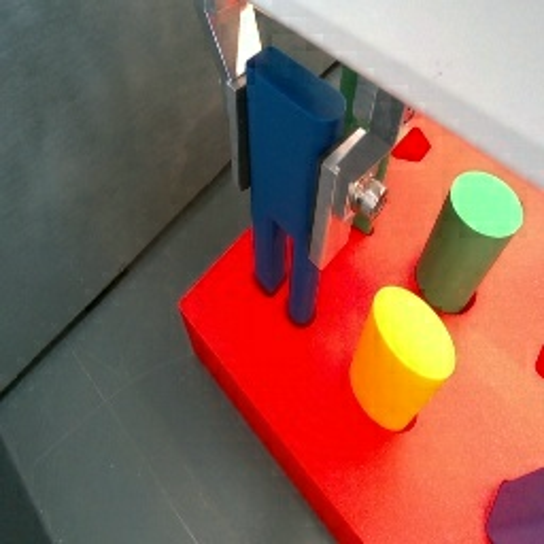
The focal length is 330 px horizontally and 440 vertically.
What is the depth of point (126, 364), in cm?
23.2
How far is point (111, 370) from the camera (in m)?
0.230
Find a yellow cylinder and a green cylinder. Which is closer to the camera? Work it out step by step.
Yellow cylinder: pixel (404, 351), depth ≈ 12.4 cm
Green cylinder: pixel (481, 213), depth ≈ 15.3 cm
Compare the depths: 12.4 < 15.3
Answer: yellow cylinder
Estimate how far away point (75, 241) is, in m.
0.240
